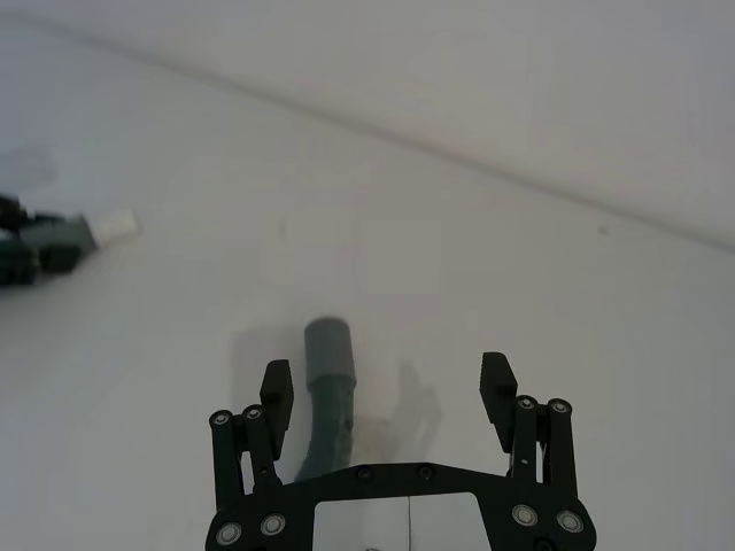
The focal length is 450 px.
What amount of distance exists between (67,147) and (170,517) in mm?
307

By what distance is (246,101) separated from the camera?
431 millimetres

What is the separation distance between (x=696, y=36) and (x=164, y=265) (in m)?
0.40

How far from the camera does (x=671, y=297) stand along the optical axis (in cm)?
33.4

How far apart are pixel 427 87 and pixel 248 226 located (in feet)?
0.68

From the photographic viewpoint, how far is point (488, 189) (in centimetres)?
38.9

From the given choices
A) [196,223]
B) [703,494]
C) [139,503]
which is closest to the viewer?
[139,503]

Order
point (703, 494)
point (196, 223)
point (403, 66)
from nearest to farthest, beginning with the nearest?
point (703, 494) < point (196, 223) < point (403, 66)

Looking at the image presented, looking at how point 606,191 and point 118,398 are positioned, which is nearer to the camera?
point 118,398

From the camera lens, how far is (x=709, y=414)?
0.28 meters

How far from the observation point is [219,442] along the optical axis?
5.41 inches

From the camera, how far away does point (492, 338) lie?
0.958 feet

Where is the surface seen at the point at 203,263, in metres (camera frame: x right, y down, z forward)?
(-0.113, -0.008, 0.307)

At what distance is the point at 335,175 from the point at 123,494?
0.877 ft

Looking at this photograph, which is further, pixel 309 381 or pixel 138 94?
pixel 138 94

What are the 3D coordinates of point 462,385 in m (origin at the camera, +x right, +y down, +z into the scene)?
(0.055, 0.065, 0.270)

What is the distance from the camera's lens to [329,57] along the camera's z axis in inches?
16.32

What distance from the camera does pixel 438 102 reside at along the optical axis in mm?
413

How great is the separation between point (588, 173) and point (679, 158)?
70mm

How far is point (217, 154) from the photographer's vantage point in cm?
38.1

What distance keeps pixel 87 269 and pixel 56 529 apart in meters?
0.16

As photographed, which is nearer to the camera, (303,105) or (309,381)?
(309,381)

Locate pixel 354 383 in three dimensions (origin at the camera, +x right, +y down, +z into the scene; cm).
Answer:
(-0.8, 5.8, 24.4)
